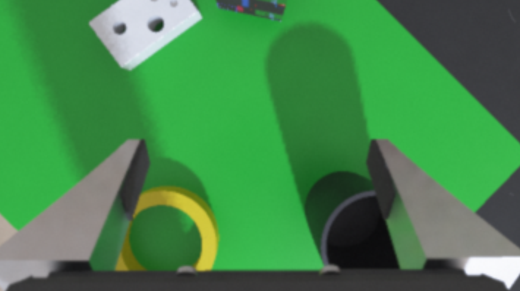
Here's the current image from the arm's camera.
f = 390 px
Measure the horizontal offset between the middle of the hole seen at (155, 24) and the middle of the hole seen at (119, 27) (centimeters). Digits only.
3.4

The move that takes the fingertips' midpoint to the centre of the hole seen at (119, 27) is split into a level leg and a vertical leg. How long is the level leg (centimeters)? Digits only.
15.8

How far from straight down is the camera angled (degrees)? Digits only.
5

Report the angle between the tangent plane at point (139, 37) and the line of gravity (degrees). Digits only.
90

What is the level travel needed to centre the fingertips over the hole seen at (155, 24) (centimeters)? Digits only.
13.5

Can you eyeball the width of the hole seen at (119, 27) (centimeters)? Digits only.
1.3

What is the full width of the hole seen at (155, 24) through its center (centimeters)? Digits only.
1.6

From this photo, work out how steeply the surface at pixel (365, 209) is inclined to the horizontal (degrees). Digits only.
0

